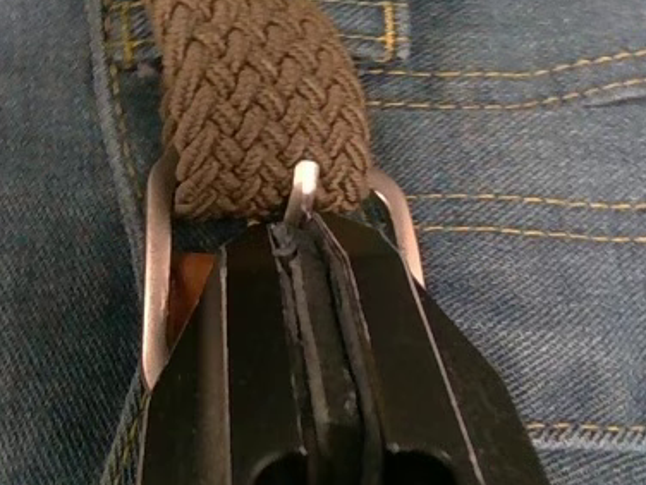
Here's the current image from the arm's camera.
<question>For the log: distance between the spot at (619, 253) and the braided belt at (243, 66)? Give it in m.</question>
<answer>Approximately 0.073 m.</answer>
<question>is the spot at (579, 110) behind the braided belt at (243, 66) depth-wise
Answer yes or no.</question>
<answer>yes</answer>
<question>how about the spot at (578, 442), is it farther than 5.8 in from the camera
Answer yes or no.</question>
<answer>no</answer>
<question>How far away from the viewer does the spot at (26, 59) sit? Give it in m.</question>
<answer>The camera is 0.111 m from the spot at (26, 59).</answer>
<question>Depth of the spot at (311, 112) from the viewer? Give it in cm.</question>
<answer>Around 9.4 cm.</answer>
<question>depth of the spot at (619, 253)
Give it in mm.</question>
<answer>The depth is 122 mm.</answer>
